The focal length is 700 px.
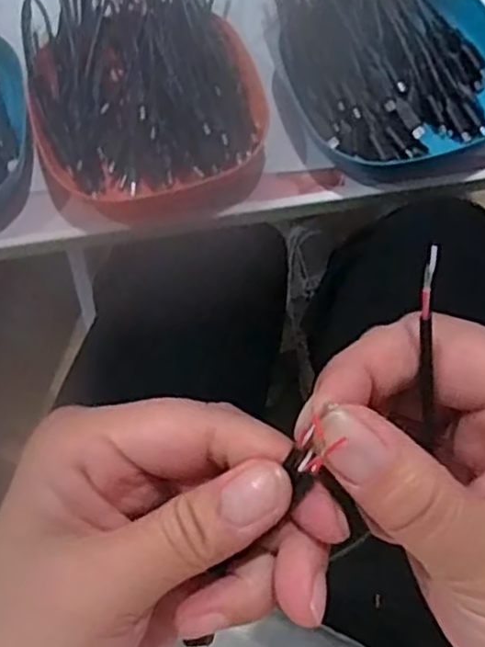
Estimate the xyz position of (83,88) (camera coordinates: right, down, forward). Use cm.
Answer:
(-10.0, -14.4, 45.7)

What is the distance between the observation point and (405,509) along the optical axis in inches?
6.33

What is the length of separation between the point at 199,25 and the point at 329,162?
119 mm

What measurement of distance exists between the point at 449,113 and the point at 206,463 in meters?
0.354

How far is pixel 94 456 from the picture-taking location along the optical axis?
7.09 inches

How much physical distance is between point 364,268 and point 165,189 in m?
0.136

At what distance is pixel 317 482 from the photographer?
0.175 m

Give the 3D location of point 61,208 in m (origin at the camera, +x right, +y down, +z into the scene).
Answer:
(-0.113, -0.070, 0.445)

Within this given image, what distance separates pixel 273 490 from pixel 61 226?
31.3 cm

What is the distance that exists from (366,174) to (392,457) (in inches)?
11.91

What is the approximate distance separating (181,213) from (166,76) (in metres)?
0.088

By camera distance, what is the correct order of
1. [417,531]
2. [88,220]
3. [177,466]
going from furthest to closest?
[88,220] → [177,466] → [417,531]

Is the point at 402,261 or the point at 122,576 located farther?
the point at 402,261

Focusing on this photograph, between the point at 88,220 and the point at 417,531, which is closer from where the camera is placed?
the point at 417,531

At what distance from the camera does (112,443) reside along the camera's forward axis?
181 mm

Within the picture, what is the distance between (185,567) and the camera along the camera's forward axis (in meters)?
0.172

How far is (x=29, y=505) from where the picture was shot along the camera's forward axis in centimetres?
17.9

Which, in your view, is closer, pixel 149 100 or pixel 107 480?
pixel 107 480

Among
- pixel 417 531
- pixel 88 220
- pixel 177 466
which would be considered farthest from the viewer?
pixel 88 220

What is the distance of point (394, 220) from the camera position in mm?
460

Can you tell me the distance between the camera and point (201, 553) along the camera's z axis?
17.2 centimetres

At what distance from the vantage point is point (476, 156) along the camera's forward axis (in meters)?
0.463

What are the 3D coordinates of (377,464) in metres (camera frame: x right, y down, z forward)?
(0.032, 0.033, 0.163)
